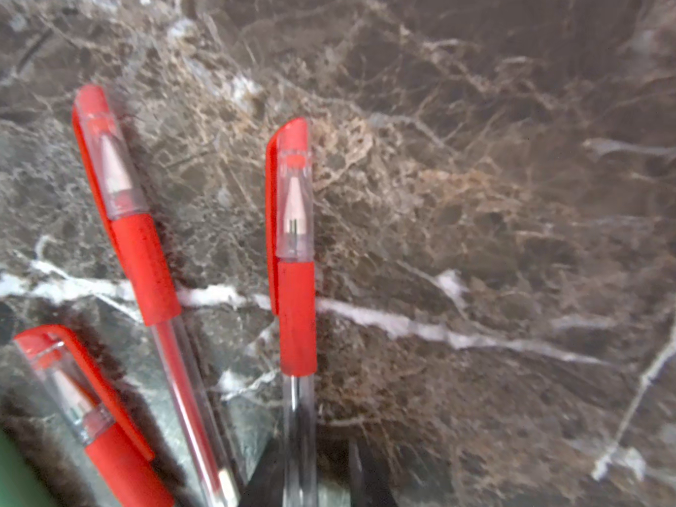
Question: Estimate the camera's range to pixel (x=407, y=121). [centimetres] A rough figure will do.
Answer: 10 cm.

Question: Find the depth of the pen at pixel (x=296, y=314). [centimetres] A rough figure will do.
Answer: 9 cm.

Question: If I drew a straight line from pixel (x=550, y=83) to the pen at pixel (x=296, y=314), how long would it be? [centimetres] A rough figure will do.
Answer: 9 cm.

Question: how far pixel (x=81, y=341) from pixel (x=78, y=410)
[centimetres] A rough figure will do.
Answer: 2 cm.

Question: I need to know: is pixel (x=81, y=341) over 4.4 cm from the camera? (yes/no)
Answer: Yes.

